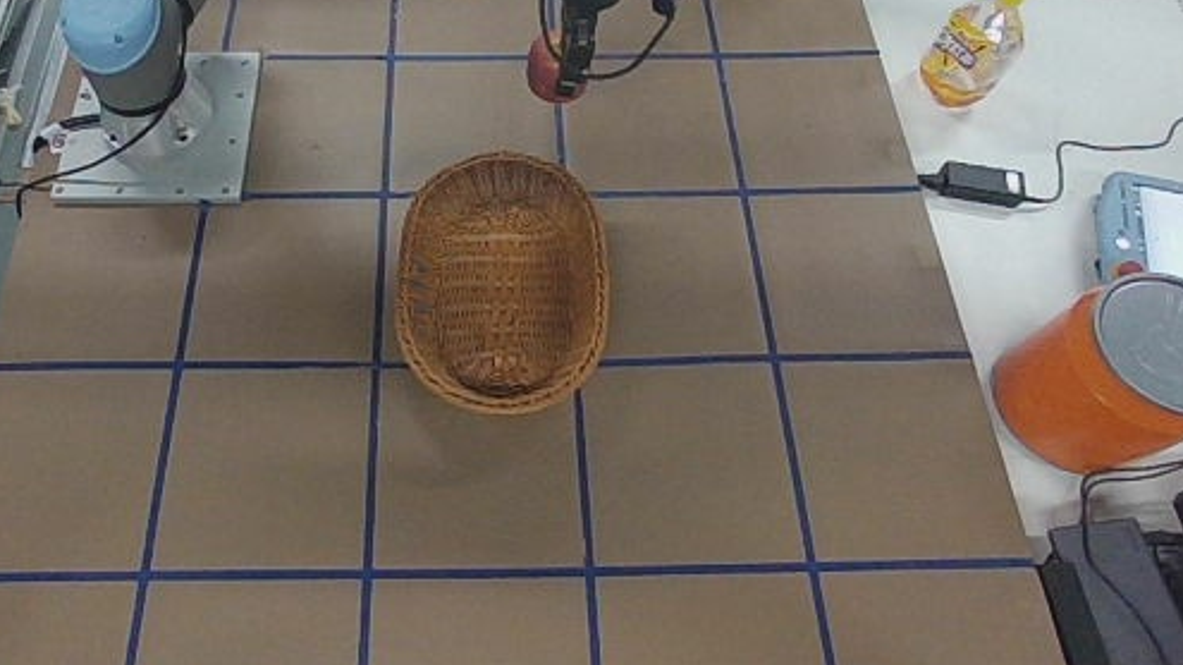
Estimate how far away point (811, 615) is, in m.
0.915
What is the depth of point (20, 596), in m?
0.933
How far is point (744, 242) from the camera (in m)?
1.139
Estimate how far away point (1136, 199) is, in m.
1.214
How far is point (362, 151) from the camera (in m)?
1.214
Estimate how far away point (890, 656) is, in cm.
89.6
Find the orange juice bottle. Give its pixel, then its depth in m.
(978, 41), 1.256 m
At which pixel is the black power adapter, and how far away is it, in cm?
(964, 180), 125.8 cm
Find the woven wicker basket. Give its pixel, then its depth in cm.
(505, 259), 110.9 cm
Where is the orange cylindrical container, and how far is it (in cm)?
(1143, 362), 91.6 cm
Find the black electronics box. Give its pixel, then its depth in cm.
(1145, 618), 90.2 cm
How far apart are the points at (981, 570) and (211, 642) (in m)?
0.813
